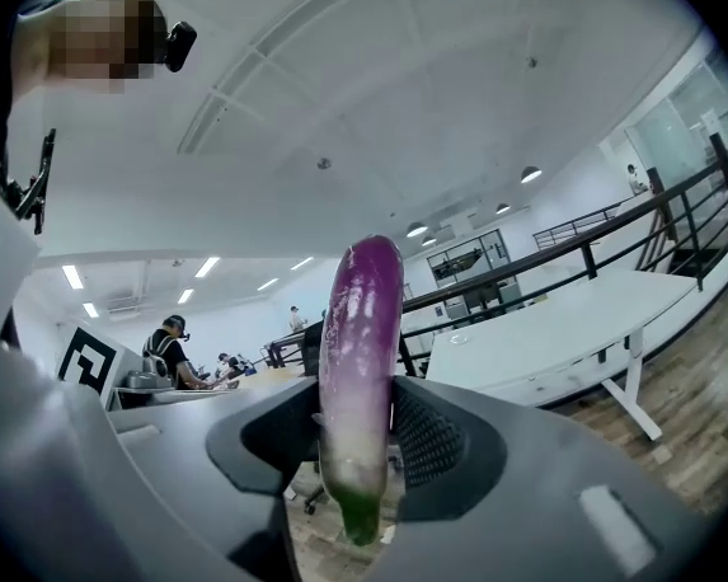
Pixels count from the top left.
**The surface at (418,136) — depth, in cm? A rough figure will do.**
260 cm.

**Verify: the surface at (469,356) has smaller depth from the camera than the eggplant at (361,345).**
No.

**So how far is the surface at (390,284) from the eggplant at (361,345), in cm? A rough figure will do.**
4 cm.

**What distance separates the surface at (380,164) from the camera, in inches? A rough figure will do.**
116 in.

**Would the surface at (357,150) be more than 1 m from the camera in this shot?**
Yes.

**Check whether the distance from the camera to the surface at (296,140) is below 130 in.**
Yes.

